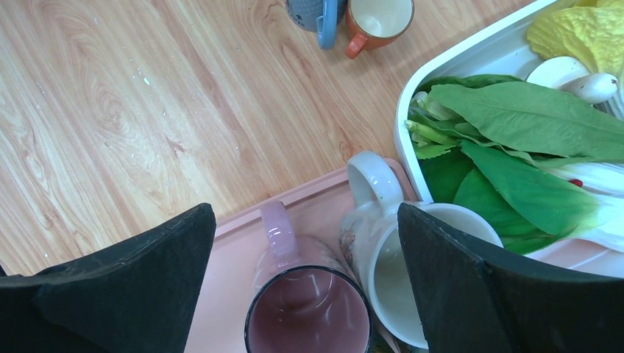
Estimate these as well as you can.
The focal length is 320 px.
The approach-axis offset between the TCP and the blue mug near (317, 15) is 24.3 centimeters.
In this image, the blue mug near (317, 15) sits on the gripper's right.
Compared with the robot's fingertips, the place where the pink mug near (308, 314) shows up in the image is lower.
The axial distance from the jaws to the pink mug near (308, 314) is 1.3 centimeters.
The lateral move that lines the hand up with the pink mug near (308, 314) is 0.6 centimeters right.
